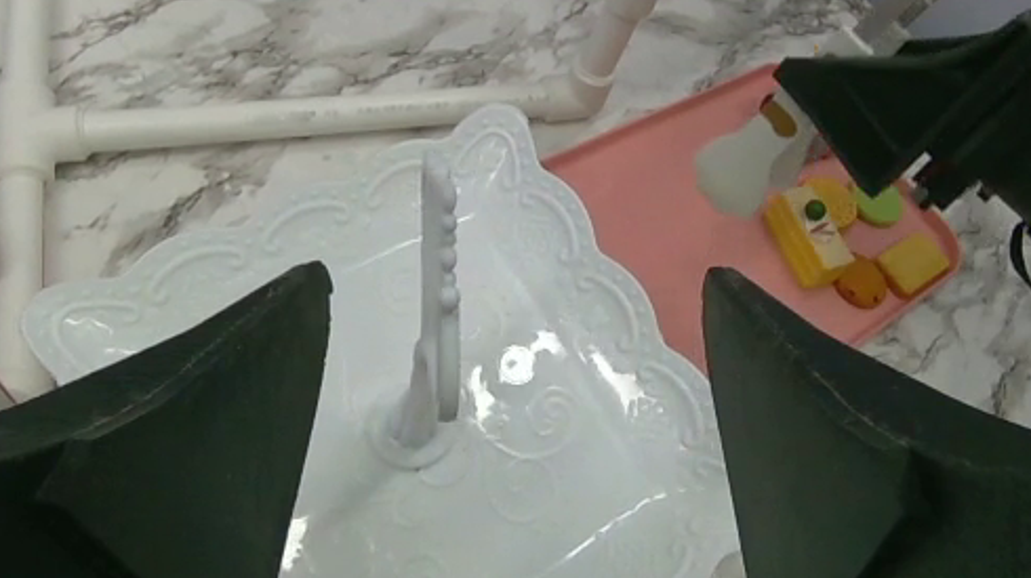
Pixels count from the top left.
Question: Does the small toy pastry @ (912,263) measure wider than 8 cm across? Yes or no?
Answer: No.

